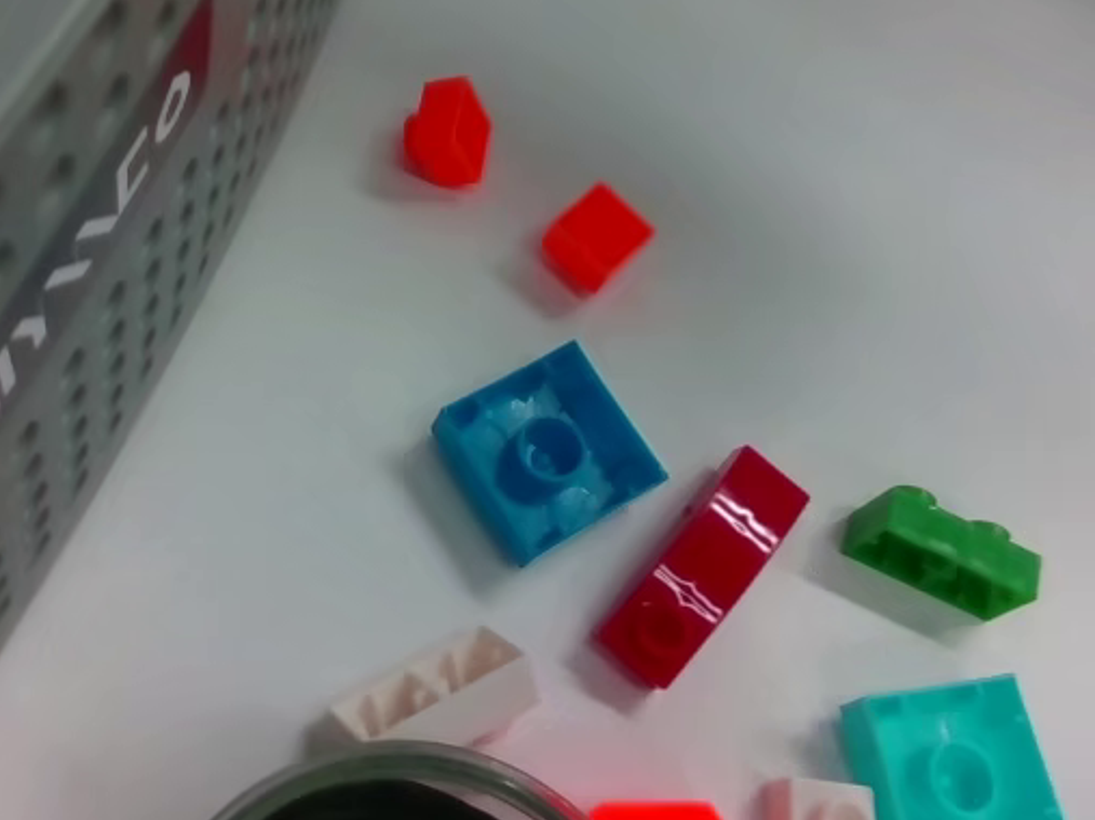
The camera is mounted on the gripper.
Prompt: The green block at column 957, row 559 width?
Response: approx. 1.6 cm

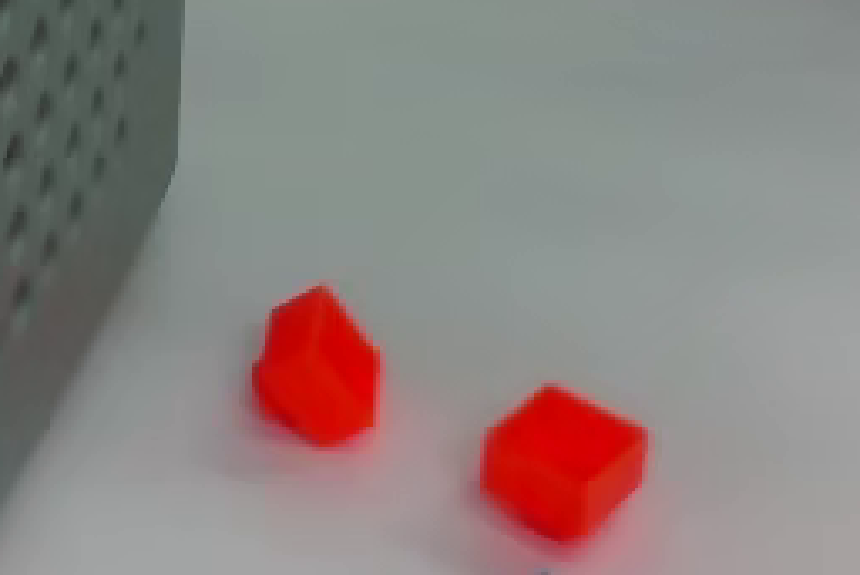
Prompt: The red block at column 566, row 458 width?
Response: approx. 1.8 cm

